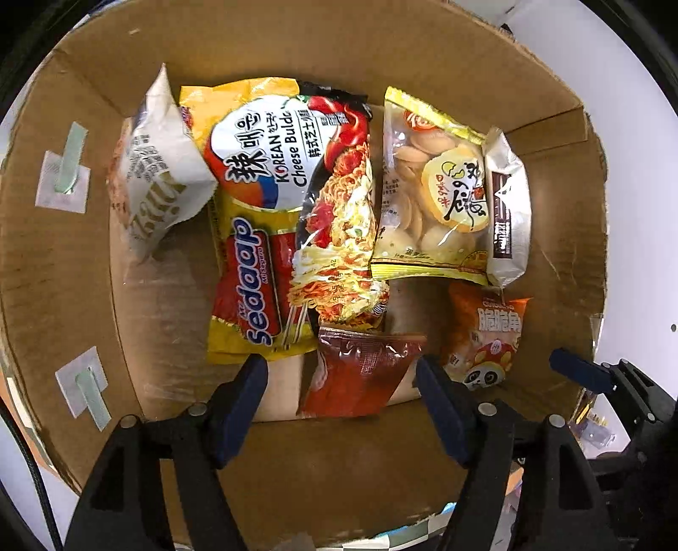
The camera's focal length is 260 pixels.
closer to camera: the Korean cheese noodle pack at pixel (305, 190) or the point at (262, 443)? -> The Korean cheese noodle pack at pixel (305, 190).
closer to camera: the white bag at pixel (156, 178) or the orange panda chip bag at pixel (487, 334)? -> The white bag.
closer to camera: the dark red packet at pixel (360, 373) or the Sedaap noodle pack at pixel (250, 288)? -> The Sedaap noodle pack.
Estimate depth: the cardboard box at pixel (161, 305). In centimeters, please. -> 14.1 cm.
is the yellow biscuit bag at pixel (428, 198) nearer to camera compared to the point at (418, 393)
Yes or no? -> Yes.
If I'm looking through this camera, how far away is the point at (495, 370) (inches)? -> 6.4 in.
